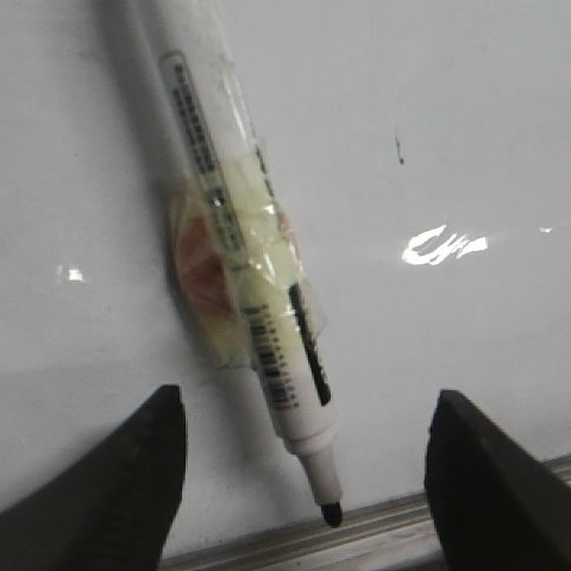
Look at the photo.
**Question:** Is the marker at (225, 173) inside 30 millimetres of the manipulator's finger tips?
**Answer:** No.

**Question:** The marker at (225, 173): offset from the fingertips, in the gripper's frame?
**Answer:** 17 millimetres left / 46 millimetres up / 24 millimetres forward.

